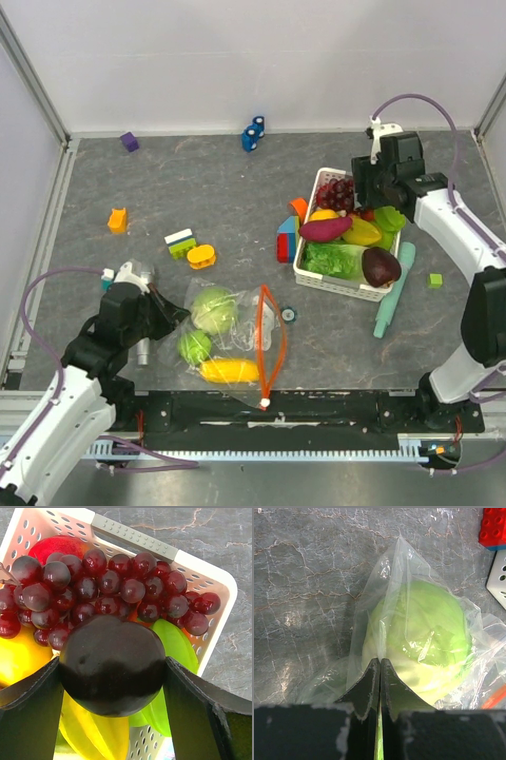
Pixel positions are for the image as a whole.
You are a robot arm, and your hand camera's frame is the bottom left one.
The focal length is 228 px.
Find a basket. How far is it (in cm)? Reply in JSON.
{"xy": [131, 536], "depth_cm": 19.6}
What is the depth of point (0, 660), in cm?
19.1
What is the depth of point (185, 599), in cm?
19.5
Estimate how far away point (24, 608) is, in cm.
17.4
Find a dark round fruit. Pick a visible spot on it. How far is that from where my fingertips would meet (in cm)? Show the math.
Where the fingertips would meet: pixel (114, 660), depth ≈ 15.0 cm
Dark round fruit: pixel (113, 649), depth ≈ 11.6 cm
Ahead = object depth - fingertip depth = 11.6 - 15.0 = -3.4 cm
Right of the fingertips ≈ 0.0 cm
Down from the fingertips ≈ -0.9 cm
Total distance = √(ahead² + right² + down²) = √((-3.4)² + 0.0² + (-0.9)²) = 3.5 cm
